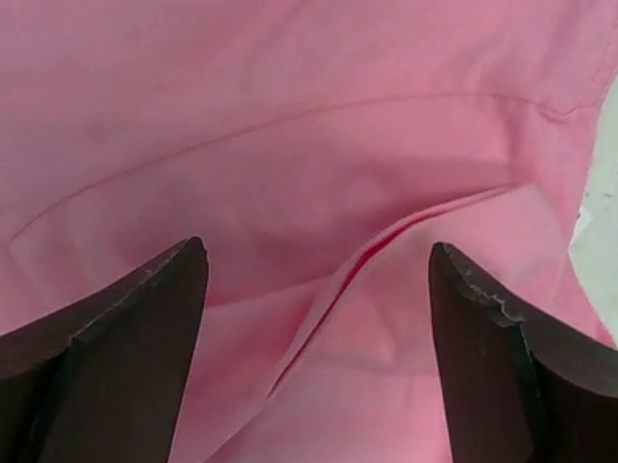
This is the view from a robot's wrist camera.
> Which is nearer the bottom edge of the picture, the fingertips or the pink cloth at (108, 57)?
The fingertips are closer to the bottom edge than the pink cloth at (108, 57).
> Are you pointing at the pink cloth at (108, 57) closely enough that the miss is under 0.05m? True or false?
false
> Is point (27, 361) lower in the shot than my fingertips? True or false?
True.
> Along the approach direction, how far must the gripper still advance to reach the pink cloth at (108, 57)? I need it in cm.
Still 8.1cm.
